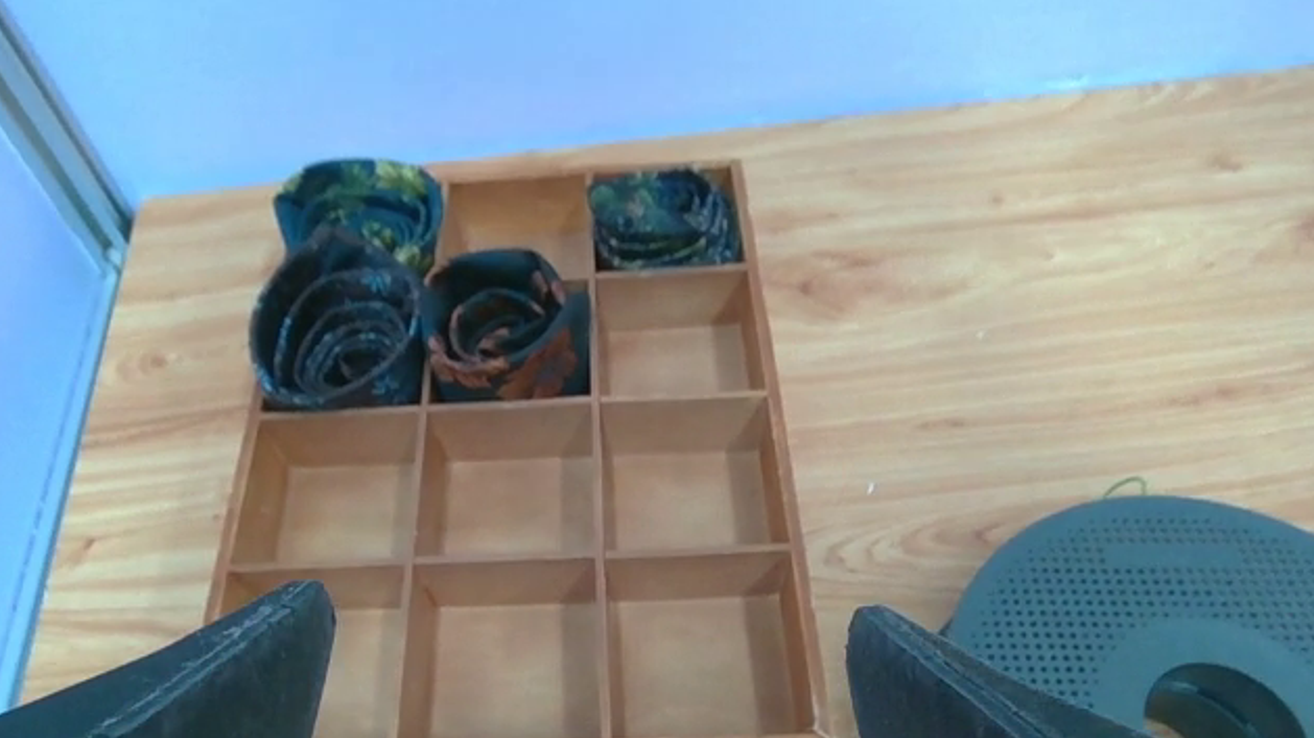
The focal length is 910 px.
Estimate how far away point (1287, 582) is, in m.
0.34
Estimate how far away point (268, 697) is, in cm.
12.4
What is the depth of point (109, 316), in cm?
58.7
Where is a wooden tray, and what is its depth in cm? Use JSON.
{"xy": [657, 619], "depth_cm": 42.4}
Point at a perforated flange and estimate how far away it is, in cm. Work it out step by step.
Location: (1150, 590)
Edge pixels: (1205, 714), (1273, 519)
Apparent size = √((1273 - 1205)² + (714 - 519)²) = 207 px
True size ≈ 8.3 cm
Depth = focal length · true size / apparent size = 910 · 8.3 / 207 = 36.5 cm
